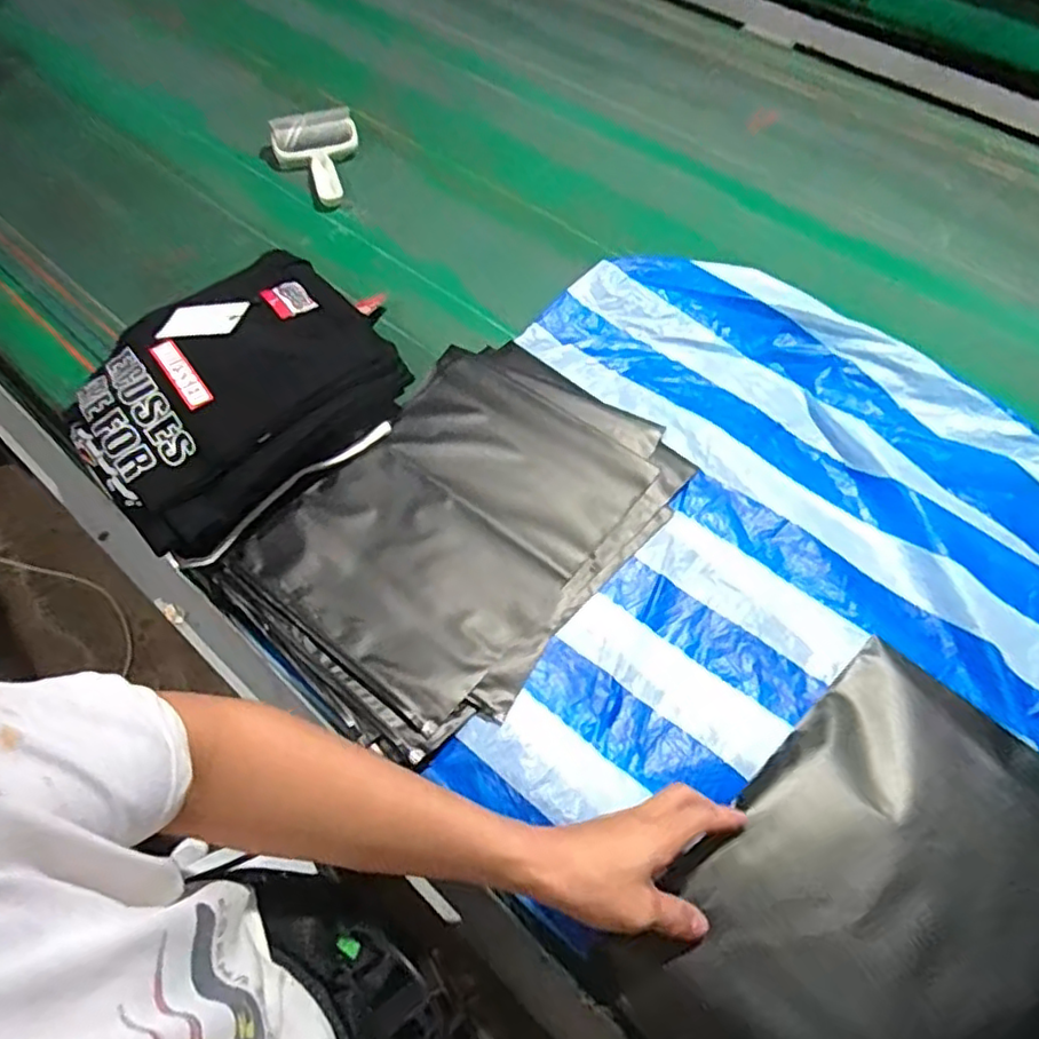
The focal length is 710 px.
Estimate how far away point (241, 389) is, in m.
0.670
